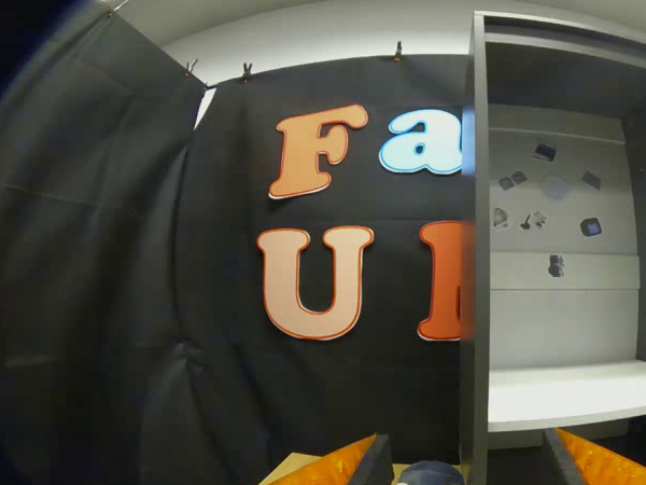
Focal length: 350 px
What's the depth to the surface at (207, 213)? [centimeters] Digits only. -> 103.4
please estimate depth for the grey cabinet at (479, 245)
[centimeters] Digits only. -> 31.2
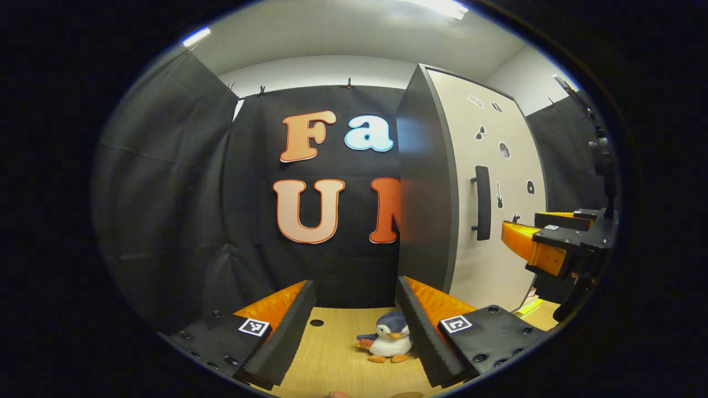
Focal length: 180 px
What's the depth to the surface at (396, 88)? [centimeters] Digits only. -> 87.9
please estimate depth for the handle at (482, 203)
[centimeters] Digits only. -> 24.1
